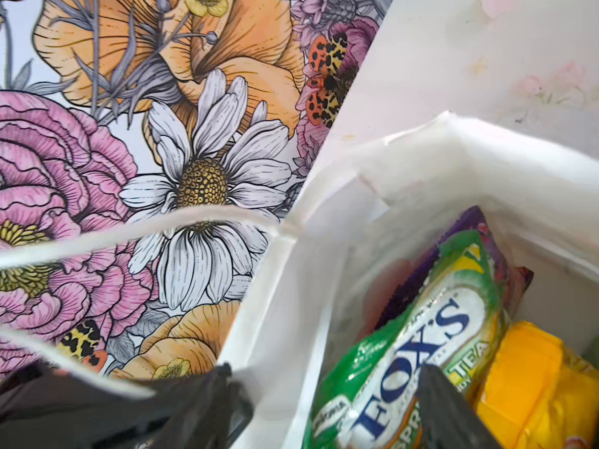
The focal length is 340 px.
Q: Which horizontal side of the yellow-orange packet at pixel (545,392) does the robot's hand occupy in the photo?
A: left
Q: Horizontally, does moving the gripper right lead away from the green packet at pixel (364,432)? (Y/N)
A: N
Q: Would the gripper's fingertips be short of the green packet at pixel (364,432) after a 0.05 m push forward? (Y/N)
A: N
